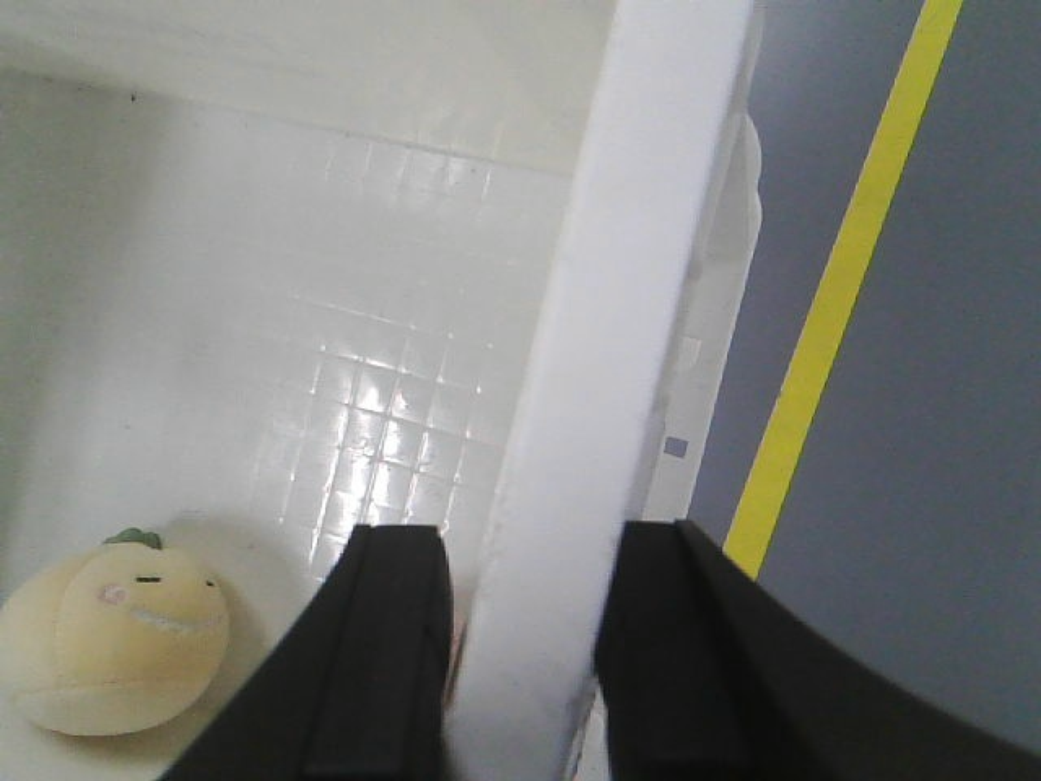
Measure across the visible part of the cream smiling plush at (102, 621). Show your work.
Actual size: about 6.8 cm
Edges: (72, 559), (153, 724)
Size in the image = sqrt((153 - 72)^2 + (724 - 559)^2) = 184 px
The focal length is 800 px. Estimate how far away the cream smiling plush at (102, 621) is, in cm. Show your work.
Depth = focal length * actual size / size in the image = 800 * 6.8 / 184 = 29.6 cm
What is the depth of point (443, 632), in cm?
9.8
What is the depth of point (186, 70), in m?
0.328
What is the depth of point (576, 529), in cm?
9.2
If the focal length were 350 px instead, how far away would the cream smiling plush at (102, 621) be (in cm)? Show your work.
Depth = focal length * actual size / size in the image = 350 * 6.8 / 184 = 12.9 cm
